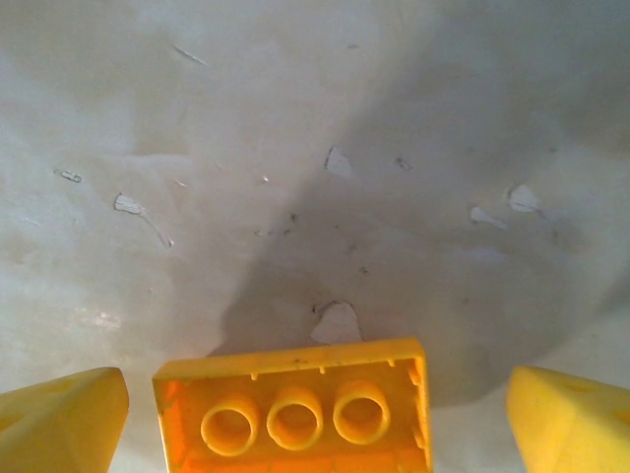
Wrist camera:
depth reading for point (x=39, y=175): 9.8 cm
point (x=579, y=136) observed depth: 9.5 cm
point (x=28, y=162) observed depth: 9.8 cm
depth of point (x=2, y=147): 9.7 cm
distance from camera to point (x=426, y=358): 10.2 cm
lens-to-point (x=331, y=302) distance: 10.1 cm
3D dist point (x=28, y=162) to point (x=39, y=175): 0.4 cm
